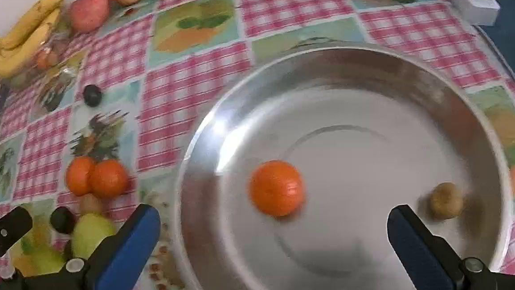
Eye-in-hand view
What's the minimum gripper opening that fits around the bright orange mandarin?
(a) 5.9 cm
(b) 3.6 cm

b

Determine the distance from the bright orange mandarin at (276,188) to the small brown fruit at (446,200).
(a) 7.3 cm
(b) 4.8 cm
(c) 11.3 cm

c

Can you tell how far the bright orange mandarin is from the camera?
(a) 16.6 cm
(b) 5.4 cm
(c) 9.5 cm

a

